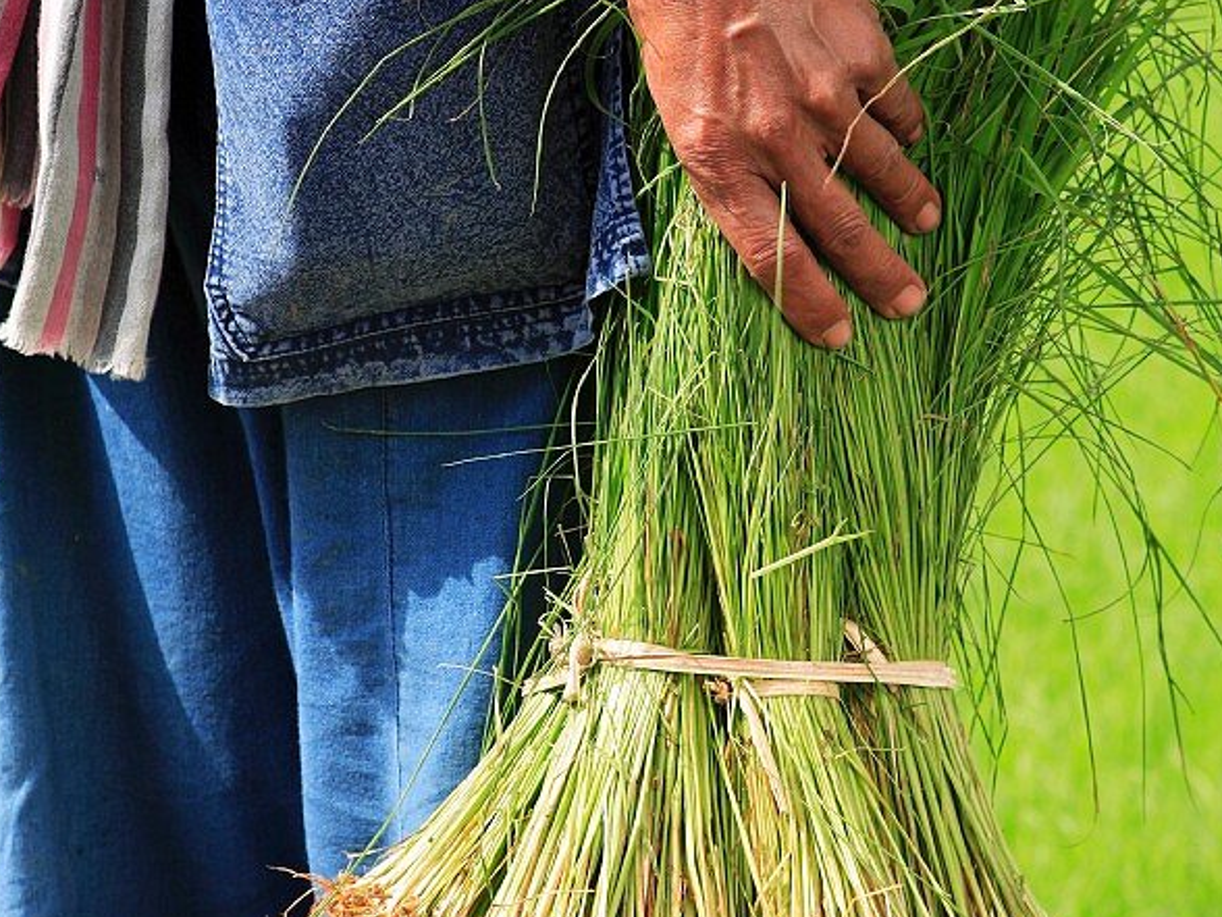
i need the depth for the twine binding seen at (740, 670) I'd say 1.292 m.
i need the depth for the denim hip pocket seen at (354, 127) I'd say 1.301 m.
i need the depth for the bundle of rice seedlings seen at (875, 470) I'd say 1.320 m.
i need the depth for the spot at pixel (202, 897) I'd say 1.506 m.
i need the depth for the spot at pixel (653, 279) I'd say 1.313 m.
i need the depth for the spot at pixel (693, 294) I'd say 1.295 m.
